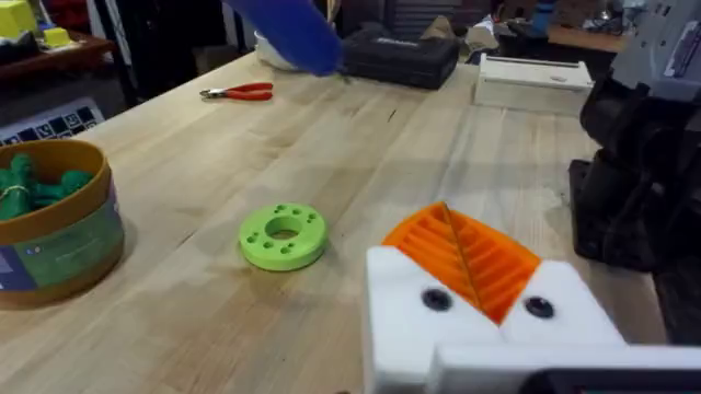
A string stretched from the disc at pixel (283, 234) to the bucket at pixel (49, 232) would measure 7.9 in.
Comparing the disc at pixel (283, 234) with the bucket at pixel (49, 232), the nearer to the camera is the bucket.
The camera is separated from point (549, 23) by 61.1 in.
